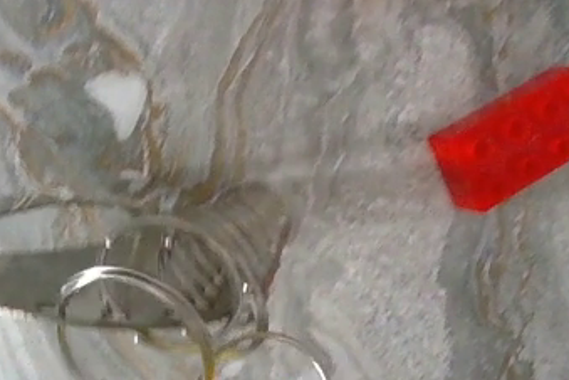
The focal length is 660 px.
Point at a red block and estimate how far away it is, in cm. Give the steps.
Pixel: (509, 143)
Opposite edges: (498, 97), (542, 176)
Size in the image = sqrt((542 - 498)^2 + (176 - 97)^2) = 90 px
Physical size: about 3.4 cm
Distance from the camera = focal length * physical size / size in the image = 660 * 3.4 / 90 = 24.9 cm
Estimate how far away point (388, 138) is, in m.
0.25
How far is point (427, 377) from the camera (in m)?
0.27
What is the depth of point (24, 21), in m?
0.20
